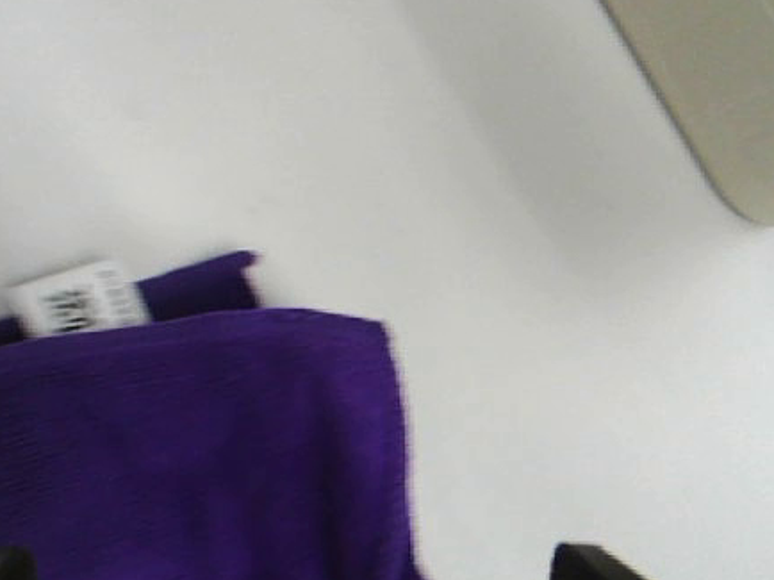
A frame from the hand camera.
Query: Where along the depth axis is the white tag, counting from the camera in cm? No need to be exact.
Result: 21 centimeters
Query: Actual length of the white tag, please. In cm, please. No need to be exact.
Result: 3 centimeters
